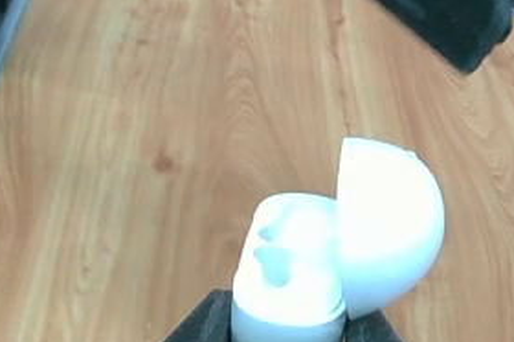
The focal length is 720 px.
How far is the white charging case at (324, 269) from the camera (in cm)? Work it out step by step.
Actual span ~ 2.7 cm
Edge pixels: (256, 211), (372, 310)
Span in the image = sqrt((372 - 256)**2 + (310 - 211)**2) = 153 px
Distance = focal length * actual span / span in the image = 720 * 2.7 / 153 = 12.7 cm
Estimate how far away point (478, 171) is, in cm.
57.4
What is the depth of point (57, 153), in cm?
44.3
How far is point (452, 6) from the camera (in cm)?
12.3
